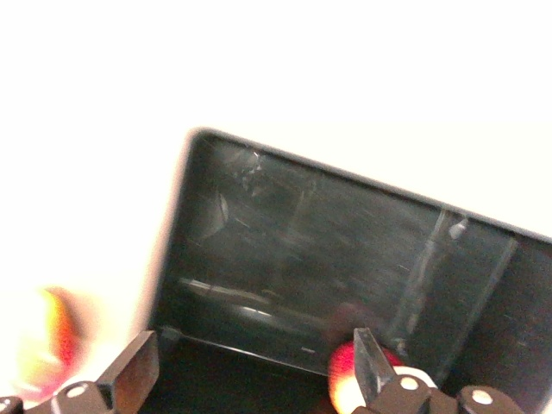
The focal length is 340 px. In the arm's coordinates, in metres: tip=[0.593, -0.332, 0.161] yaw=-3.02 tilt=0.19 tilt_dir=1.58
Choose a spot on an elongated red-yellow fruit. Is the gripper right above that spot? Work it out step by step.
Elongated red-yellow fruit: at (42, 344)
Where the gripper would land: (271, 227)
Offset right in the image ≈ -0.227 m
Offset up in the image ≈ -0.106 m
Image right, in the arm's axes = (cos(yaw), sin(yaw)) = (cos(-3.02), sin(-3.02)) = (-0.993, -0.121)
Image up, in the arm's axes = (-sin(yaw), cos(yaw)) = (0.121, -0.993)
Move = offset right · image right + offset up · image up = -0.227 · (-0.993, -0.121) + (-0.106) · (0.121, -0.993) = (0.213, 0.133) m
Goal = tip + move = (0.593, -0.332) + (0.213, 0.133) = (0.806, -0.199) m
Distance to move = √(0.213² + 0.133²) = 0.251 m
Lined up (within 0.02 m)? 0.251 ≥ 0.02, so no
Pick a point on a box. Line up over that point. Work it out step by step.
Box: at (346, 249)
Where the gripper would land: (271, 227)
Offset right in the image ≈ 0.073 m
Offset up in the image ≈ -0.024 m
Image right, in the arm's axes = (cos(yaw), sin(yaw)) = (cos(-3.02), sin(-3.02)) = (-0.993, -0.121)
Image up, in the arm's axes = (-sin(yaw), cos(yaw)) = (0.121, -0.993)
Move = offset right · image right + offset up · image up = 0.073 · (-0.993, -0.121) + (-0.024) · (0.121, -0.993) = (-0.075, 0.015) m
Goal = tip + move = (0.593, -0.332) + (-0.075, 0.015) = (0.518, -0.317) m
Distance to move = √((-0.075)² + 0.015²) = 0.076 m
Lined up to begin with (within 0.02 m)? 0.076 ≥ 0.02, so no
